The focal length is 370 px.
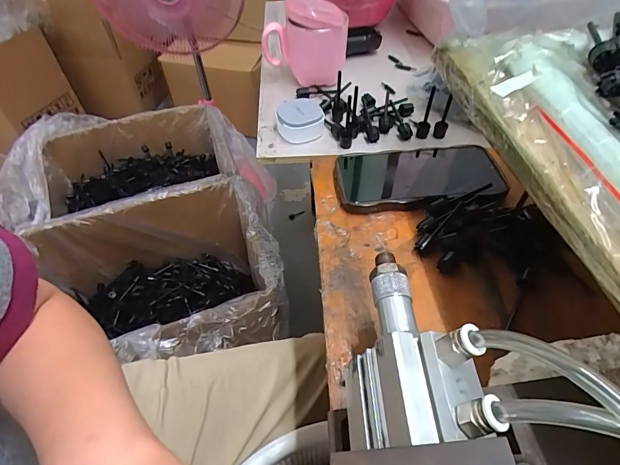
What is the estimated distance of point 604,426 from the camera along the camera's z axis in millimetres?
136

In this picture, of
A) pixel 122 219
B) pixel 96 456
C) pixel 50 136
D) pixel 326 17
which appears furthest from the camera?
pixel 50 136

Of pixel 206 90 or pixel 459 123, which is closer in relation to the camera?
pixel 459 123

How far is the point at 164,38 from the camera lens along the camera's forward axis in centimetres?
91.6

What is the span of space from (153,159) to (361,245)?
819 millimetres

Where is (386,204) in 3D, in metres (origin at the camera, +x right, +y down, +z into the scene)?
(0.074, -0.027, 0.357)

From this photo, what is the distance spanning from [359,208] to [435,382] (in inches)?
8.23

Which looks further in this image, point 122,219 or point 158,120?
point 158,120

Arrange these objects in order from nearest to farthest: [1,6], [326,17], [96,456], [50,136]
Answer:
[96,456] → [326,17] → [50,136] → [1,6]

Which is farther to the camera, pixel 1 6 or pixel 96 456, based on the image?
pixel 1 6

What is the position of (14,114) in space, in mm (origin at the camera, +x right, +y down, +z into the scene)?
(-1095, -438, 1372)

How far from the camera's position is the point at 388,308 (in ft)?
0.739

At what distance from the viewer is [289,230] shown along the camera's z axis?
1299 mm

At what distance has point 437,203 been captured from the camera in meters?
0.354

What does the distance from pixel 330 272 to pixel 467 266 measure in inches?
4.63

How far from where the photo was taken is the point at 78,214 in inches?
28.41

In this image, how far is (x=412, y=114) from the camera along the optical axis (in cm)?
47.3

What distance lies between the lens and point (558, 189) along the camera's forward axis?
187mm

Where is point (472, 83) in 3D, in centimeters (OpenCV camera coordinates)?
(11.3, -10.4, 25.8)

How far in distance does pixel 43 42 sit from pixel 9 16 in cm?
11.8

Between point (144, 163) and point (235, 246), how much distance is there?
0.352 meters

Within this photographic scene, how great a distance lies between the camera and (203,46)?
1066 millimetres

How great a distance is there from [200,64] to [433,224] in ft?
3.177
